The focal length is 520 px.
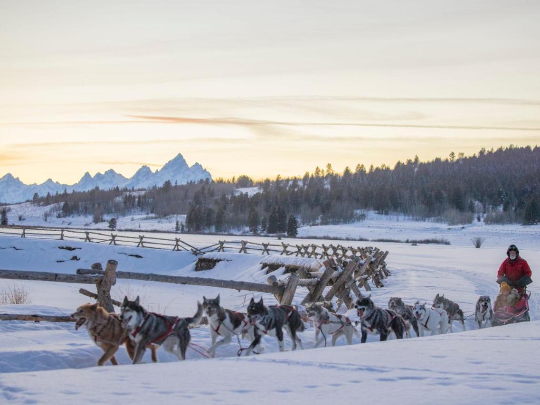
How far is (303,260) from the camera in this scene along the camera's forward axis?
21.1 m

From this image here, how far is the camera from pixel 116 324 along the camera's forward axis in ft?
19.6

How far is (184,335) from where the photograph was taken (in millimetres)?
6227

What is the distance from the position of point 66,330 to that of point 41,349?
148 centimetres

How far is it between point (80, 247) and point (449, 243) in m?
48.0

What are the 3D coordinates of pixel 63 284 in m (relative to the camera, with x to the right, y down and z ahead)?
(-8.36, 3.33, 21.44)

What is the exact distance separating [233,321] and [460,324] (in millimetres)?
5797

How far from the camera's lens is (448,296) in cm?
1480

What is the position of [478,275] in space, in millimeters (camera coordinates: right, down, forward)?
(8944, 3146, 22352)

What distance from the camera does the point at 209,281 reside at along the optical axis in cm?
888

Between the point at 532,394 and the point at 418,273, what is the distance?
19.4 meters

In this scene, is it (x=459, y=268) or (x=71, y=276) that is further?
(x=459, y=268)

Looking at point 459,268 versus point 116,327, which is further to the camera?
point 459,268

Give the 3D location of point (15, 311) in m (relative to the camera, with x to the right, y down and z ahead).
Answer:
(-3.96, 1.70, 8.28)

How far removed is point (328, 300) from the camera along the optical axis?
1098cm

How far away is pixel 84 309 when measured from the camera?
18.8ft

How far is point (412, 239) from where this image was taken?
76.8 meters

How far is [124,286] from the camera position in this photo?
1906 cm

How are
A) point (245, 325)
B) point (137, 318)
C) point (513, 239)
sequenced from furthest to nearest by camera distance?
point (513, 239)
point (245, 325)
point (137, 318)

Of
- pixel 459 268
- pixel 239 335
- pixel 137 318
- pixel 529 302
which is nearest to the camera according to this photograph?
pixel 137 318

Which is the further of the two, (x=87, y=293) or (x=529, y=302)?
(x=529, y=302)

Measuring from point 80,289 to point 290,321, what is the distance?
352 cm

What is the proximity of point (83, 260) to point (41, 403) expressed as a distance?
2740cm
